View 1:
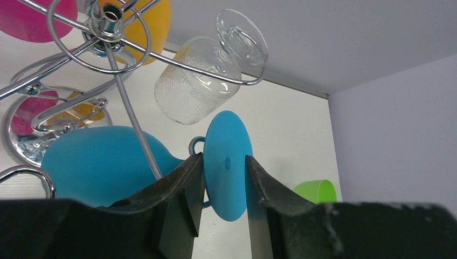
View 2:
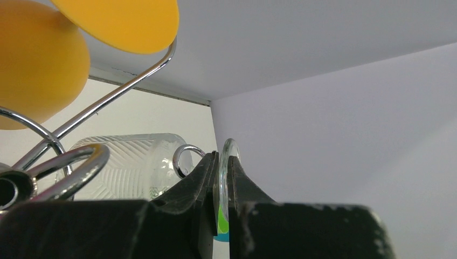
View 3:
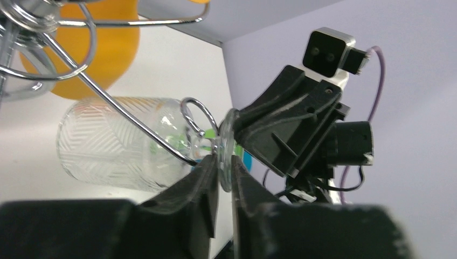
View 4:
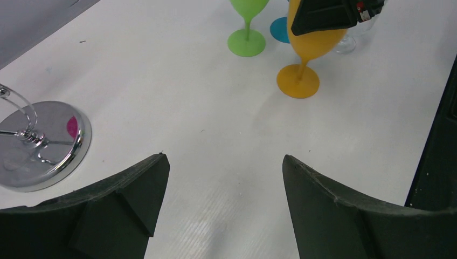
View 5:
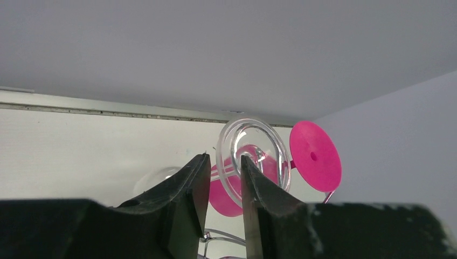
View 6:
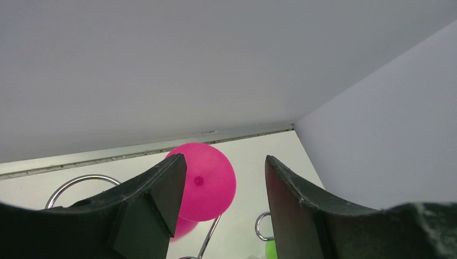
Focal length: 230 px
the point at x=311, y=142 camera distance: 100.7 centimeters
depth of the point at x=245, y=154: 77.5 centimeters
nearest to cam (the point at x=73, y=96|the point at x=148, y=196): the point at x=148, y=196
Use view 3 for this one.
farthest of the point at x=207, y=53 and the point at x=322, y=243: the point at x=207, y=53
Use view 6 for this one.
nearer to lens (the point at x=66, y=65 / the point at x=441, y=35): the point at x=66, y=65
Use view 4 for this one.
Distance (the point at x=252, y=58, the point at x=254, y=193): 25.2 centimeters
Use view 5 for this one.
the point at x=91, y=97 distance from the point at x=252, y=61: 31.2 centimeters
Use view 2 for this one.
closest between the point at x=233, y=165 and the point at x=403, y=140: the point at x=233, y=165
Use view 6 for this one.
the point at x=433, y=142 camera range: 71.3 centimeters
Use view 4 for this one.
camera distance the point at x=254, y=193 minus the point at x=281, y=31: -13.8 centimeters
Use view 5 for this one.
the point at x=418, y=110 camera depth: 80.0 centimeters
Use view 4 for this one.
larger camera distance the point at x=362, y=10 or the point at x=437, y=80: the point at x=437, y=80
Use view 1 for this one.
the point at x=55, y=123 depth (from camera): 35.6 centimeters
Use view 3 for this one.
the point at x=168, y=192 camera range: 8.4 centimeters
